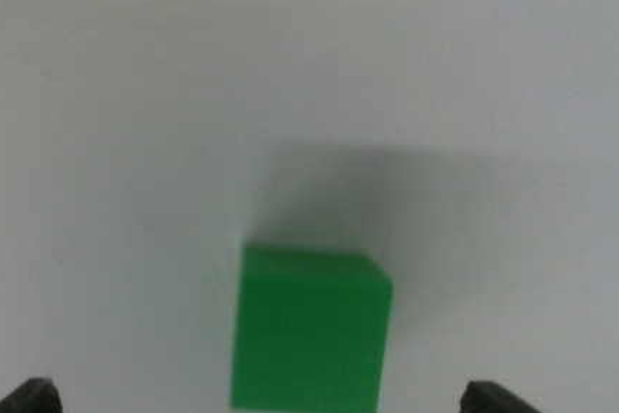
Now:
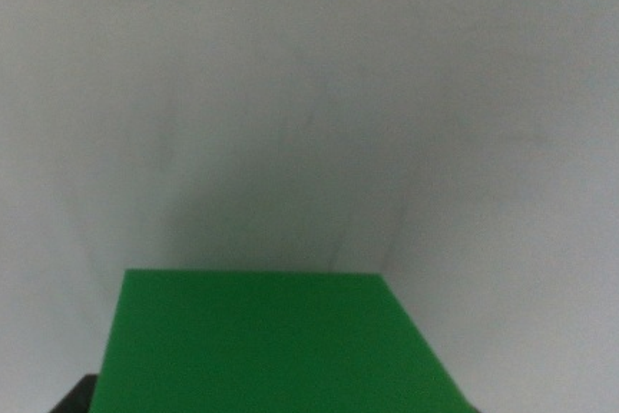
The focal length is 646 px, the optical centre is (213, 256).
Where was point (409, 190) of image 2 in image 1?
[404, 220]
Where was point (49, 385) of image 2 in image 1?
[193, 312]
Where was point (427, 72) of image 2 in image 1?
[416, 158]
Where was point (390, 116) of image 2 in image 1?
[395, 179]
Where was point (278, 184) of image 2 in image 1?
[332, 210]
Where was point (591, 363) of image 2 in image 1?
[511, 336]
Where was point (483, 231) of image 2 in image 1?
[446, 248]
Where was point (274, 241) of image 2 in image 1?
[327, 242]
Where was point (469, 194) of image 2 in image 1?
[438, 226]
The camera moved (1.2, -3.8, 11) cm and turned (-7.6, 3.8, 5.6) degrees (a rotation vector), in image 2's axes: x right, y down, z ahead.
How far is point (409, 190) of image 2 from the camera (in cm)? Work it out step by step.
In image 1: (404, 220)
Lens distortion: small
With the camera's turn undone = (404, 220) rotated by (7.6, -3.8, -5.6) degrees = (353, 118)
Shift in y = 118 - 190 = -72 px
Pixels from centre = 118 - 256 = -138 px
Depth = (focal length · move down - pixels from centre · move ahead) / shift = (646 · (-3.8) - (-138) · 11) / (-72) = (-2454.8 - (-1518)) / (-72) = -936.8 / (-72) = 13.0 cm
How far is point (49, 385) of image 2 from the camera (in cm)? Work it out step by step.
In image 1: (193, 312)
Lens distortion: small
With the camera's turn undone = (193, 312) rotated by (7.6, -3.8, -5.6) degrees = (151, 230)
Shift in y = 230 - 385 = -155 px
Pixels from centre = 230 - 256 = -26 px
Depth = (focal length · move down - pixels from centre · move ahead) / shift = (646 · (-3.8) - (-26) · 11) / (-155) = (-2454.8 - (-286)) / (-155) = -2168.8 / (-155) = 14.0 cm
